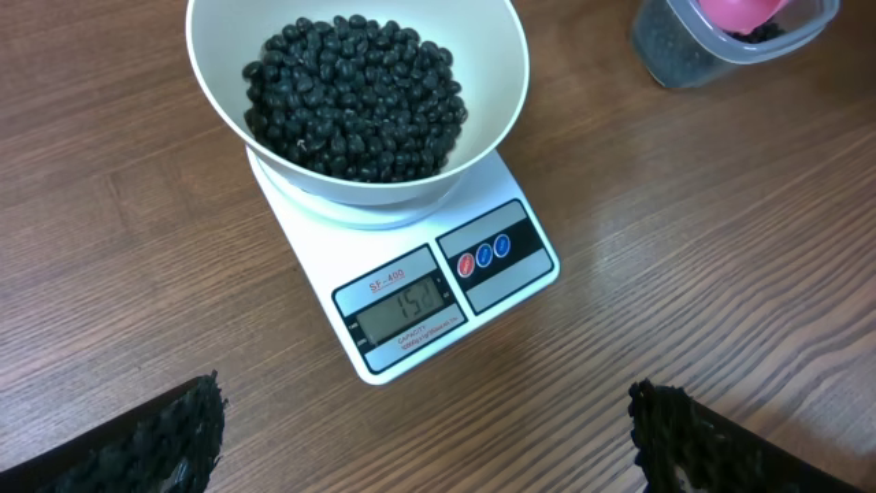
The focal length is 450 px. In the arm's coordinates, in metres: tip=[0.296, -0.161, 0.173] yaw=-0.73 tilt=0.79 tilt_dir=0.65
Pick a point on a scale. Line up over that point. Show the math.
Scale: pixel (420, 266)
Where the gripper would land: (380, 396)
Offset right in the image ≈ 0.020 m
Offset up in the image ≈ 0.077 m
Image right, in the arm's axes = (cos(yaw), sin(yaw)) = (cos(-0.73), sin(-0.73)) = (0.745, -0.667)
Image up, in the arm's axes = (-sin(yaw), cos(yaw)) = (0.667, 0.745)
Move = offset right × image right + offset up × image up = 0.020 × (0.745, -0.667) + 0.077 × (0.667, 0.745) = (0.066, 0.044) m
Target = tip + move = (0.296, -0.161) + (0.066, 0.044) = (0.362, -0.117) m
Length of the move = √(0.066² + 0.044²) = 0.079 m
Lined up before the move (within 0.02 m)? 0.079 ≥ 0.02, so no
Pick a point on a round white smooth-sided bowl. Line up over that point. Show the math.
Round white smooth-sided bowl: pixel (472, 26)
Where the gripper would land: (380, 396)
Offset right in the image ≈ 0.040 m
Offset up in the image ≈ 0.216 m
Image right, in the arm's axes = (cos(yaw), sin(yaw)) = (cos(-0.73), sin(-0.73)) = (0.745, -0.667)
Image up, in the arm's axes = (-sin(yaw), cos(yaw)) = (0.667, 0.745)
Move = offset right × image right + offset up × image up = 0.040 × (0.745, -0.667) + 0.216 × (0.667, 0.745) = (0.174, 0.134) m
Target = tip + move = (0.296, -0.161) + (0.174, 0.134) = (0.470, -0.027) m
Length of the move = √(0.174² + 0.134²) = 0.220 m
Lined up before the move (within 0.02 m)? 0.220 ≥ 0.02, so no
